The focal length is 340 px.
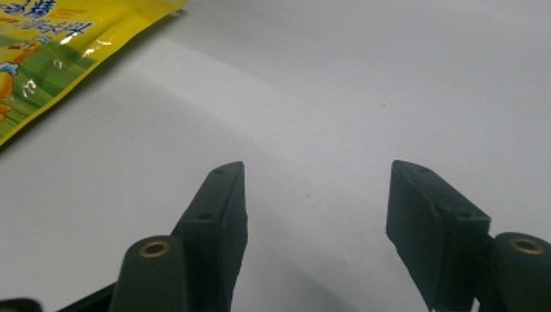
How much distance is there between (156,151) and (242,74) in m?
0.079

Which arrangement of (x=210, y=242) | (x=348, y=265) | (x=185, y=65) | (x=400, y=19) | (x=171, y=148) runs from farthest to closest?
(x=400, y=19)
(x=185, y=65)
(x=171, y=148)
(x=348, y=265)
(x=210, y=242)

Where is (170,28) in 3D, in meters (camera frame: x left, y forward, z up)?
(0.080, 0.260, 0.097)

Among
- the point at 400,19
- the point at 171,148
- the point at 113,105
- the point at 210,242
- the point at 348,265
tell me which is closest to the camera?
the point at 210,242

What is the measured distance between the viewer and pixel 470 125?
0.191 metres

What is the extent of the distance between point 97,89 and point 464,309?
0.219 m

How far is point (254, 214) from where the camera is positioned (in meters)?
0.153

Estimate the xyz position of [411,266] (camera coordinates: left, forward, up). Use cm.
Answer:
(-3.5, 8.3, -2.8)

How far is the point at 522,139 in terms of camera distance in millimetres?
183

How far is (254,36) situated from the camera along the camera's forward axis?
0.253 meters

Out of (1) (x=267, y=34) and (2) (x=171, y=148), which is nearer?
(2) (x=171, y=148)

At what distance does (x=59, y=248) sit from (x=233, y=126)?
9.9cm

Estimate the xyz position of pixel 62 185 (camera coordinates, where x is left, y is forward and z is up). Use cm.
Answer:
(10.3, 16.4, -1.4)

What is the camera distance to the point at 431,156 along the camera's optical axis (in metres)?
0.175

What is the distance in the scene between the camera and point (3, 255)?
141mm

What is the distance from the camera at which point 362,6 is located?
0.933 feet

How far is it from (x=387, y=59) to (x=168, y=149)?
15.9 centimetres

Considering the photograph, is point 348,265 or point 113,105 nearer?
point 348,265

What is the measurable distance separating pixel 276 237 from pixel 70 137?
0.127 m

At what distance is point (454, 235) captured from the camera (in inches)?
2.61

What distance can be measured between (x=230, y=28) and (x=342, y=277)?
204 mm

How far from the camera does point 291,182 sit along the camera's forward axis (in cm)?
16.5

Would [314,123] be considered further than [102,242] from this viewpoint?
Yes
